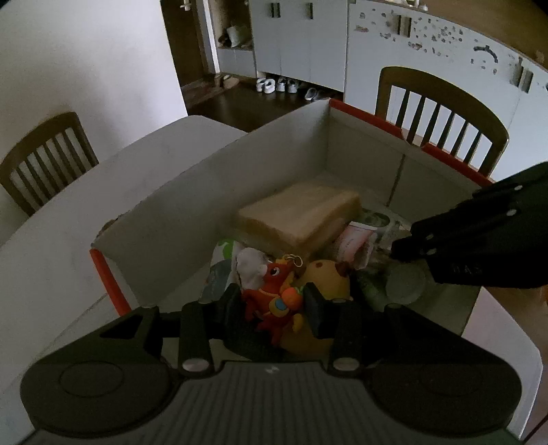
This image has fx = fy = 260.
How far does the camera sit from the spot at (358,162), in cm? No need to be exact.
approximately 29 cm
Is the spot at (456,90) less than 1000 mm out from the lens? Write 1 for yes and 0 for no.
1
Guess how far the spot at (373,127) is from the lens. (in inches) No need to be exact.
approximately 9 in
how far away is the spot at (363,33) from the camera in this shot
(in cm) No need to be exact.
approximately 128 cm
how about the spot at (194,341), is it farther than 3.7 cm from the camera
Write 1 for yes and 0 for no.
1
